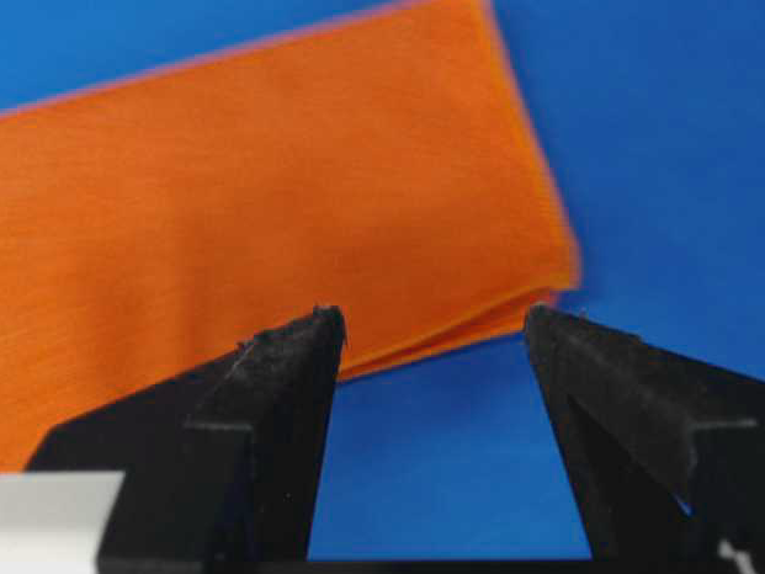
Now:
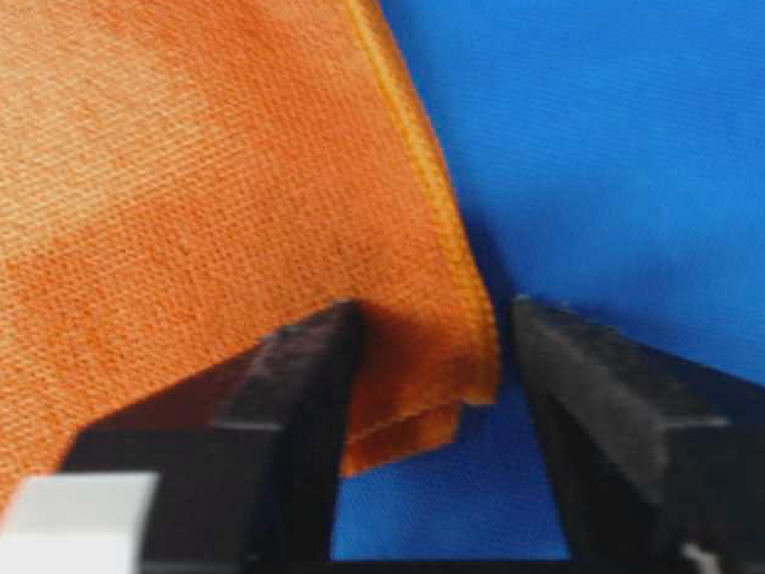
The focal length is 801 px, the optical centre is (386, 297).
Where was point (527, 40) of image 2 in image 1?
[606, 131]
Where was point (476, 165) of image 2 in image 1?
[576, 192]
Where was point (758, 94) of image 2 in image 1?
[735, 166]
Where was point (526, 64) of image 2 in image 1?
[605, 143]
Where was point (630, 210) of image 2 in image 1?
[663, 220]
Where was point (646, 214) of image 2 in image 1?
[672, 224]
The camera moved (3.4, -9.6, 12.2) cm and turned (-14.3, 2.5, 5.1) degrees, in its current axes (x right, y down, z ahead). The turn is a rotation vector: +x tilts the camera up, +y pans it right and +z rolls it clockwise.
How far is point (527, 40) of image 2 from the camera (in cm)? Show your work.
Same point in image 1: (606, 131)
Lens distortion: small
Corrected for the turn = (606, 131) rotated by (14.3, -2.5, -5.1) degrees = (561, -110)
Shift in y = -110 − 40 = -150 px
Pixels from centre = -110 − 297 = -407 px
Depth = (focal length × move down − pixels from centre × move ahead) / shift = (801 × (-9.6) − (-407) × 12.2) / (-150) = (-7689.6 − (-4965.4)) / (-150) = -2724.2 / (-150) = 18.2 cm
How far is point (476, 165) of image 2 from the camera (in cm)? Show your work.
Same point in image 1: (576, 192)
Lens distortion: small
Corrected for the turn = (576, 192) rotated by (14.3, -2.5, -5.1) degrees = (531, -37)
Shift in y = -37 − 165 = -202 px
Pixels from centre = -37 − 297 = -334 px
Depth = (focal length × move down − pixels from centre × move ahead) / shift = (801 × (-9.6) − (-334) × 12.2) / (-202) = (-7689.6 − (-4074.8)) / (-202) = -3614.8 / (-202) = 17.9 cm
